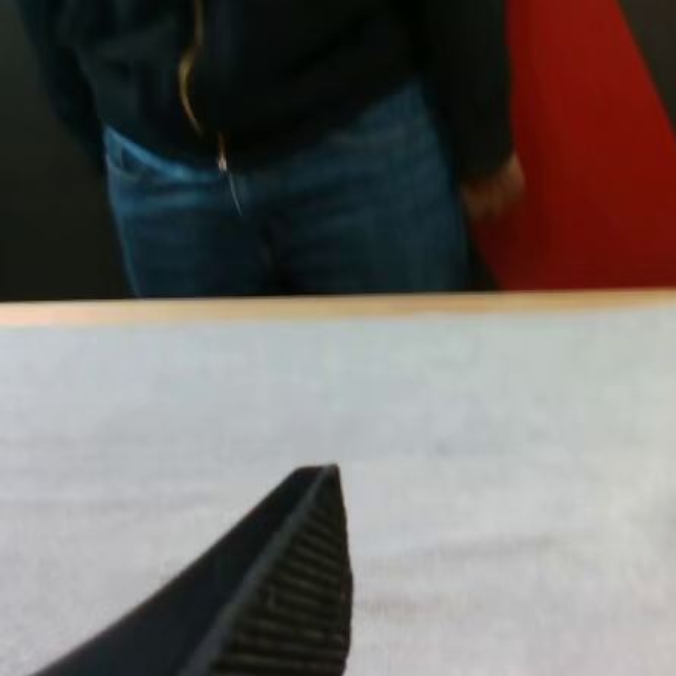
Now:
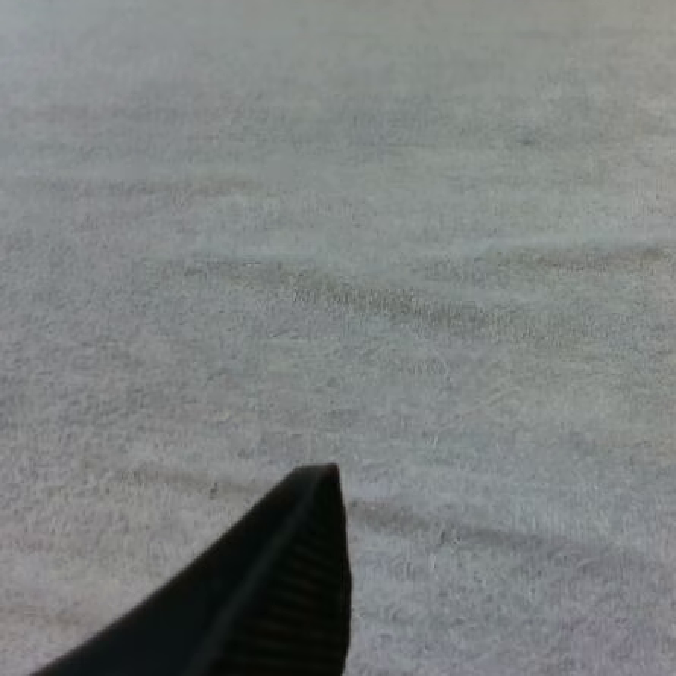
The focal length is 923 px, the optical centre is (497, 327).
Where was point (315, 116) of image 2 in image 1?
[264, 435]
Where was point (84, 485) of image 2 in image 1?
out of view
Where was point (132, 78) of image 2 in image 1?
[103, 406]
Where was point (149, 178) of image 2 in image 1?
[123, 496]
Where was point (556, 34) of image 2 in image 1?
[459, 359]
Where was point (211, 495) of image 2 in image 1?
out of view
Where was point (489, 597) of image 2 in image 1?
out of view
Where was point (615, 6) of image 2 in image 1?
[504, 336]
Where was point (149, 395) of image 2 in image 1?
out of view
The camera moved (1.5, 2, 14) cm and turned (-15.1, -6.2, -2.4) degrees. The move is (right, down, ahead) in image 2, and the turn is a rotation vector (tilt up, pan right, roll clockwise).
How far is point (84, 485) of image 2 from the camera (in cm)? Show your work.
Same point in image 1: out of view, so can't triangulate
Depth: about 41.3 cm
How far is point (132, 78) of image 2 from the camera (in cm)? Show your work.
Same point in image 1: (103, 406)
Lens distortion: small
Without the rotation = (103, 406) rotated by (15.1, 6.2, 2.4) degrees = (214, 148)
Shift in x = 214 - 132 = 82 px
Pixels from centre = 214 - 497 = -283 px
Depth = (focal length * move right - pixels from centre * move ahead) / shift = (923 * 1.5 - (-283) * 14) / 82 = (1384.5 - (-3962)) / 82 = 5346.5 / 82 = 65.2 cm
